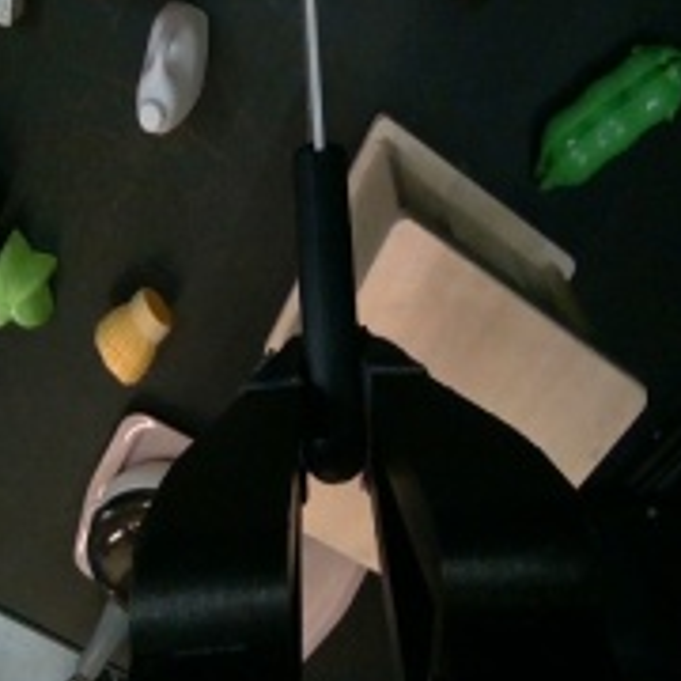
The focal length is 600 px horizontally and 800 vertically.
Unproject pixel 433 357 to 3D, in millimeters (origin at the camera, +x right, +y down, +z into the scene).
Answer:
(43, 6, 287)

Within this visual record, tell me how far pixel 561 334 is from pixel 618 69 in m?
0.125

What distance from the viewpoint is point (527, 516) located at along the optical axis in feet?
0.251

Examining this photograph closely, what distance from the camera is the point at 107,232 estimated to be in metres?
0.371

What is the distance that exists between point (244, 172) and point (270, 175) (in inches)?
0.64

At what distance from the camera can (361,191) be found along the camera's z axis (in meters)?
0.343

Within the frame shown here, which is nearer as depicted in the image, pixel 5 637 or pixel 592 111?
pixel 592 111

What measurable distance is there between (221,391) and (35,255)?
143mm

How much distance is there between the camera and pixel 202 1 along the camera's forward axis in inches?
12.33

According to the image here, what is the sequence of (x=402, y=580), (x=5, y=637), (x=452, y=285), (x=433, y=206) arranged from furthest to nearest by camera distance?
1. (x=5, y=637)
2. (x=433, y=206)
3. (x=452, y=285)
4. (x=402, y=580)

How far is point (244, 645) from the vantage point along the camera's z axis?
0.235ft

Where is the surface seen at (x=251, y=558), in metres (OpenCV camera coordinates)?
(-0.011, 0.020, 0.072)

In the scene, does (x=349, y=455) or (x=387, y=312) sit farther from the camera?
(x=387, y=312)

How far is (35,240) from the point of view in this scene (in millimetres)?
371

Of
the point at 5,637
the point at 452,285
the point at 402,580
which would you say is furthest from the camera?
the point at 5,637

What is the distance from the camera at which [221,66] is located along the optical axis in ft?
1.078

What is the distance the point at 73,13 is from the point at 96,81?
0.030 m

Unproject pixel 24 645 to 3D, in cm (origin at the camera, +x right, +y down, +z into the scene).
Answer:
(-35.0, 25.4, 64.6)

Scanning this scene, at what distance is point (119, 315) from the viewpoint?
0.374 meters

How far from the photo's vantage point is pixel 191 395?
1.406 ft

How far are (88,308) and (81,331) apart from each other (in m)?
0.016

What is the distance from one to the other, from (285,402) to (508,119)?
0.285 metres
